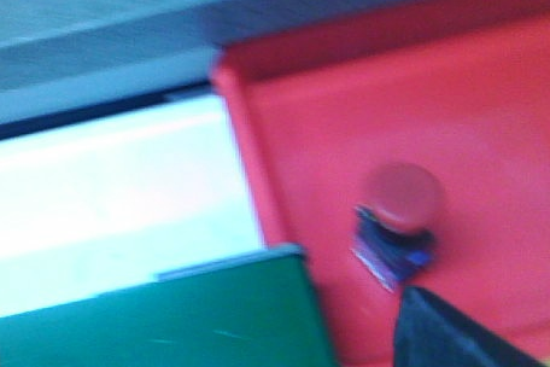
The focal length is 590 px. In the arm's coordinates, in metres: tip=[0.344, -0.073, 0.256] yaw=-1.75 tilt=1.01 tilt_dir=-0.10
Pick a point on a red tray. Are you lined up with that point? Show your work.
Red tray: pixel (456, 83)
Going straight down, the gripper lands: below the picture
Offset right in the picture ≈ 0.159 m
Offset up in the picture ≈ 0.265 m
Picture right, in the arm's axes = (cos(yaw), sin(yaw)) = (cos(-1.75), sin(-1.75)) = (-0.178, -0.984)
Picture up, in the arm's axes = (-sin(yaw), cos(yaw)) = (0.984, -0.178)
Move = offset right × picture right + offset up × picture up = 0.159 × (-0.178, -0.984) + 0.265 × (0.984, -0.178) = (0.232, -0.204) m
New position = tip + move = (0.344, -0.073) + (0.232, -0.204) = (0.576, -0.277) m
Length of the move = √(0.232² + (-0.204)²) = 0.309 m
Lined up (within 0.02 m)? 0.309 ≥ 0.02, so no
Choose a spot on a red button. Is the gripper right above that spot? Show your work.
Red button: pixel (403, 192)
Going straight down, the gripper lands: below the picture
Offset right in the picture ≈ 0.084 m
Offset up in the picture ≈ 0.129 m
Picture right, in the arm's axes = (cos(yaw), sin(yaw)) = (cos(-1.75), sin(-1.75)) = (-0.178, -0.984)
Picture up, in the arm's axes = (-sin(yaw), cos(yaw)) = (0.984, -0.178)
Move = offset right × picture right + offset up × picture up = 0.084 × (-0.178, -0.984) + 0.129 × (0.984, -0.178) = (0.112, -0.106) m
New position = tip + move = (0.344, -0.073) + (0.112, -0.106) = (0.456, -0.179) m
Length of the move = √(0.112² + (-0.106)²) = 0.154 m
Lined up (within 0.02 m)? 0.154 ≥ 0.02, so no
